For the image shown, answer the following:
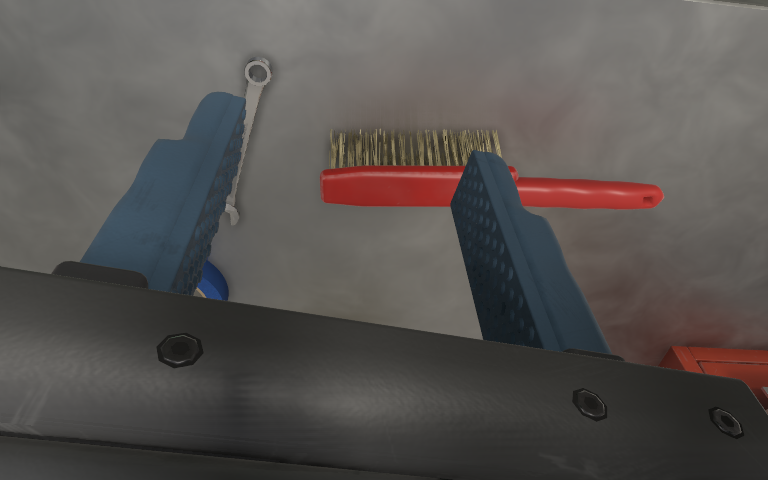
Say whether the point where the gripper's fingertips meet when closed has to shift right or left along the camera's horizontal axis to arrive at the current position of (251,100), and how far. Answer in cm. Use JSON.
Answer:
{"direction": "left", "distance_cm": 10.1}

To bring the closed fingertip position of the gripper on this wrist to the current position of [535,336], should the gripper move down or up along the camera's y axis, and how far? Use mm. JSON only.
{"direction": "down", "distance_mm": 42}

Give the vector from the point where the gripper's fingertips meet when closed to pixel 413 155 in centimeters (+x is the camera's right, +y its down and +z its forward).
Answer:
(3.3, -4.8, 30.2)

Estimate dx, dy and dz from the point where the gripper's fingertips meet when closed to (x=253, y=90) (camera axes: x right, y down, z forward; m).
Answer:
(-0.098, -0.098, 0.280)

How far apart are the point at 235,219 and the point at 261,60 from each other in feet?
0.529

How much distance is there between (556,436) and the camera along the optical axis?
0.062 metres

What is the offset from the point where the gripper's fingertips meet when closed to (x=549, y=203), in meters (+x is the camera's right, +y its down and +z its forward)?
(0.144, -0.006, 0.283)

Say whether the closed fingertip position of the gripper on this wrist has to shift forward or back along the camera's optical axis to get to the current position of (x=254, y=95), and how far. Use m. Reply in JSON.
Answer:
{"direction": "forward", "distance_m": 0.283}

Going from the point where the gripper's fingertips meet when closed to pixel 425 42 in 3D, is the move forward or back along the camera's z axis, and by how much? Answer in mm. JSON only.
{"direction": "forward", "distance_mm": 269}

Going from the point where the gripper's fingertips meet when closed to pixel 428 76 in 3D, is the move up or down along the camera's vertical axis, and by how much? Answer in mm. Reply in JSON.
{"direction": "up", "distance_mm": 111}

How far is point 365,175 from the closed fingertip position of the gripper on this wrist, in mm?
275

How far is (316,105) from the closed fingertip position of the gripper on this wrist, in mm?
315

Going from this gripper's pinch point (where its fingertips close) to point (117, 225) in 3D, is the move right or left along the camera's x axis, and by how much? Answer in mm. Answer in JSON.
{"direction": "left", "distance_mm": 37}

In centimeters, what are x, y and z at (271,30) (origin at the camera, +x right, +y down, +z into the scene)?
(-8.7, -16.2, 40.9)

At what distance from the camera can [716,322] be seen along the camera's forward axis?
63.8cm

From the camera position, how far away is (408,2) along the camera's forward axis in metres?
0.400

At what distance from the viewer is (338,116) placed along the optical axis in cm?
45.5

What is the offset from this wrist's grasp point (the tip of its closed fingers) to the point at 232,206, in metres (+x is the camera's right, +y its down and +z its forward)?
(-0.136, -0.008, 0.351)
